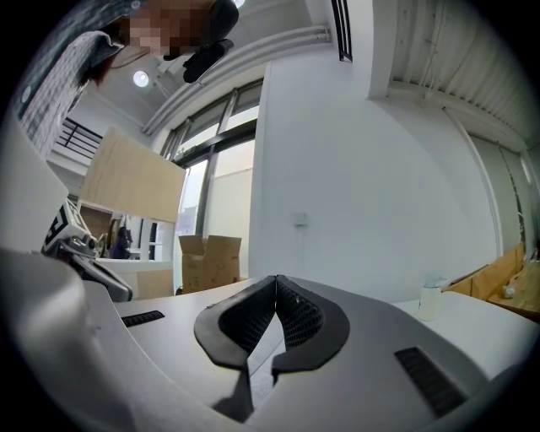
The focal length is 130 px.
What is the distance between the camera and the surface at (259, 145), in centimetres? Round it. 105 centimetres.
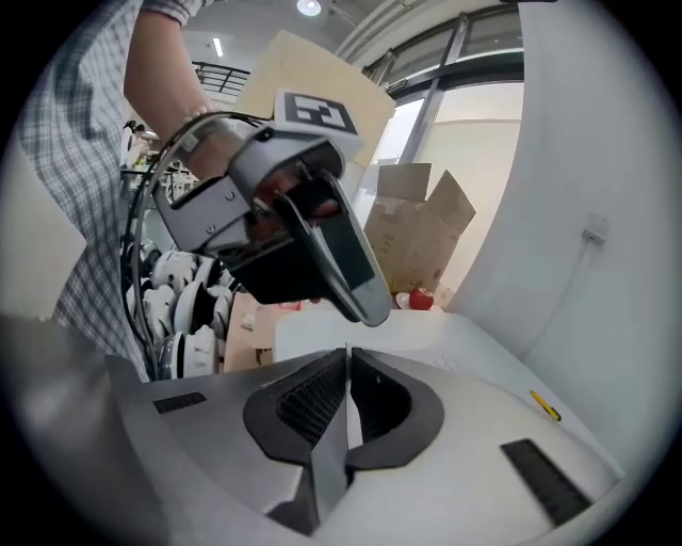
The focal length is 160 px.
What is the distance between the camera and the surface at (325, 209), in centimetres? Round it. 11 centimetres.
